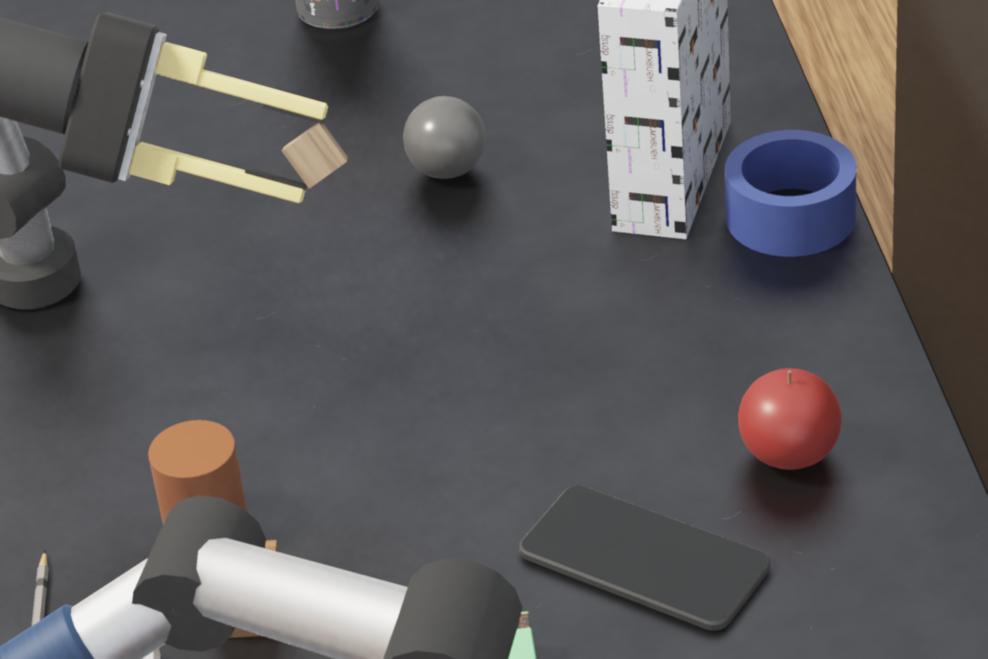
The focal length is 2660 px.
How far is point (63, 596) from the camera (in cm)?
182.0
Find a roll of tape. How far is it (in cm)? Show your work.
Pixel: (790, 214)
Edge pixels: (725, 192), (856, 192)
Span in the image = 856 - 725 = 131 px
True span ~ 10.0 cm
Depth = focal length * true span / span in the image = 2660 * 10.0 / 131 = 203.1 cm
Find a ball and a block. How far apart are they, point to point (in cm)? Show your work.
Ball: pixel (444, 137), depth ~ 212.1 cm
Block: pixel (315, 154), depth ~ 181.2 cm
Difference in the image plane ~ 8.9 cm
Depth difference = 212.1 - 181.2 = 30.9 cm
Total distance = sqrt(difference in the image plane**2 + depth difference**2) = sqrt(8.9**2 + 30.9**2) = 32.2 cm
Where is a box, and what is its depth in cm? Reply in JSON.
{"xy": [663, 108], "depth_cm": 200.5}
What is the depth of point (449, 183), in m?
2.16
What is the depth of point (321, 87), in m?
2.29
